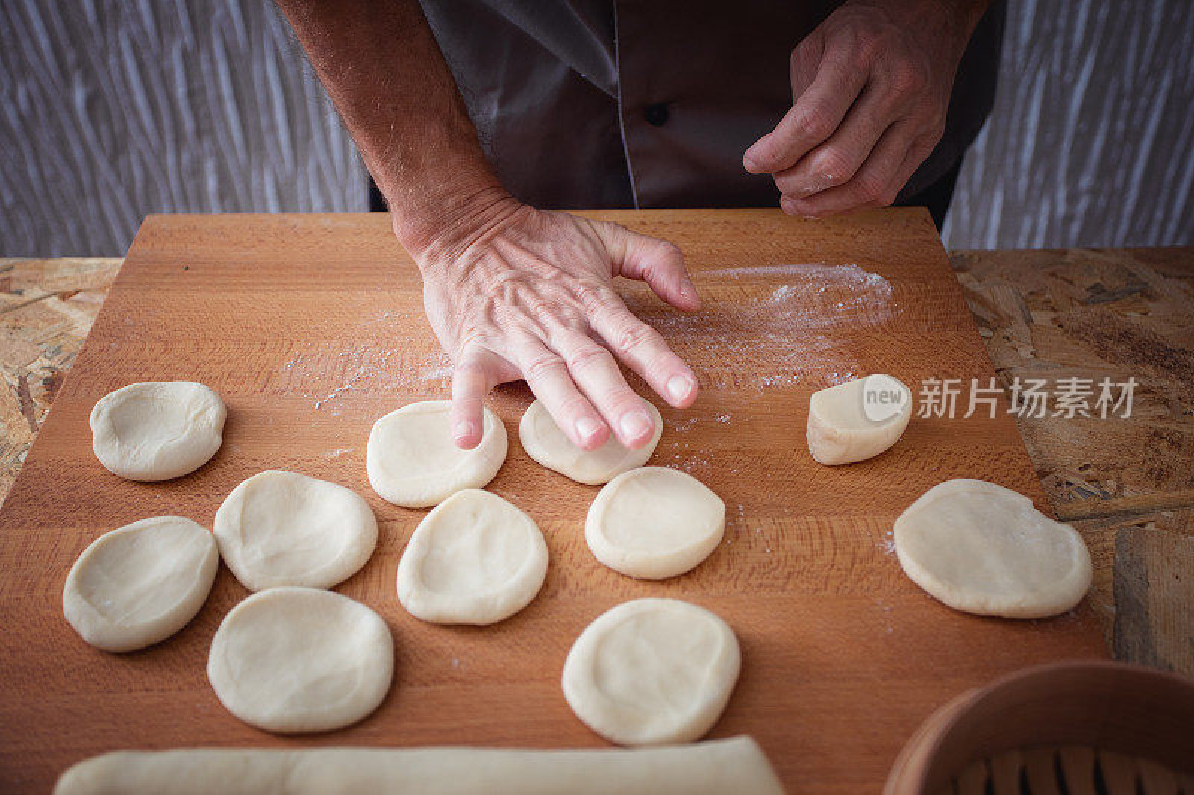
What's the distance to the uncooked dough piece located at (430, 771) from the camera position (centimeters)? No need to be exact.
48 centimeters
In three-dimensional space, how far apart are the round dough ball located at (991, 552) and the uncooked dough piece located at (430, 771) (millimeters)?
298 millimeters
